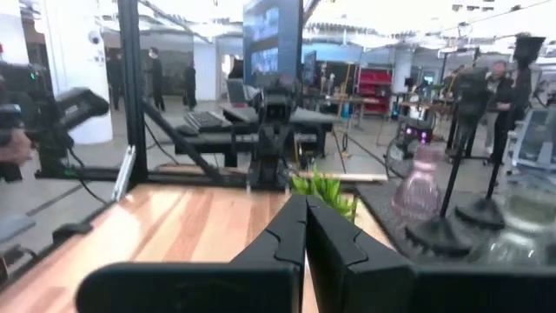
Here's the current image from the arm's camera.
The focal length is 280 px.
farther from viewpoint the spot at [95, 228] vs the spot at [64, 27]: the spot at [64, 27]
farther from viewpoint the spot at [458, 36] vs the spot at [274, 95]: the spot at [458, 36]
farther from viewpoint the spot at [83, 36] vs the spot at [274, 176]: the spot at [83, 36]
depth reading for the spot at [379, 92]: 4.56 m
